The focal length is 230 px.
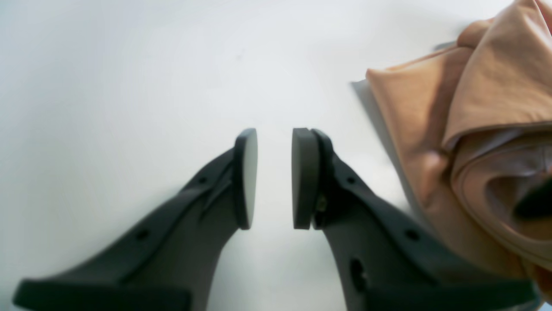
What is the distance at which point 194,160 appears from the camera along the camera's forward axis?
0.176m

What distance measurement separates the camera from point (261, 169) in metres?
0.174

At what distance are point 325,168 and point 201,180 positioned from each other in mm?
46

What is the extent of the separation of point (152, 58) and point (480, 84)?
26.8cm

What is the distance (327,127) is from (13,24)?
336mm

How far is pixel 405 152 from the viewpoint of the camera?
177mm

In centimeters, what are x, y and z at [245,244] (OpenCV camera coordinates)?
(-2.4, 5.8, 15.7)

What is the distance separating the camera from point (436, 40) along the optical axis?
213 mm

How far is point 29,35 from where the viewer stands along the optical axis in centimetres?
22.7

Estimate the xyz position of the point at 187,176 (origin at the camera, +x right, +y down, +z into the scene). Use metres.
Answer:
(-0.068, 0.014, 0.172)

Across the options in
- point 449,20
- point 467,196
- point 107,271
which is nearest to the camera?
point 107,271

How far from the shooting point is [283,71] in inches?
7.98

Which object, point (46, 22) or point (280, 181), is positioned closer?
point (280, 181)

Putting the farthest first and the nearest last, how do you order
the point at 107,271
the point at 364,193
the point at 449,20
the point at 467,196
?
the point at 449,20
the point at 467,196
the point at 364,193
the point at 107,271

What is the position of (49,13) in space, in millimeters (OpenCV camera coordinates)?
(-240, -150, 237)

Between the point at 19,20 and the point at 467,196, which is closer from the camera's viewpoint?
the point at 467,196

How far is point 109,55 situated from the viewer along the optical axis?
0.213 m

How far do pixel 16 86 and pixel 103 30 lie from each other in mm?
91

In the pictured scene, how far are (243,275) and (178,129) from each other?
0.388 feet

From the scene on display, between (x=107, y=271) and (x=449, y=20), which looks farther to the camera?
(x=449, y=20)

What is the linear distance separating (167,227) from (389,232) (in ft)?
0.191

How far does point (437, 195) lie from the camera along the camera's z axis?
16.8cm

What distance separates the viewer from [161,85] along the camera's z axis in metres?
0.200
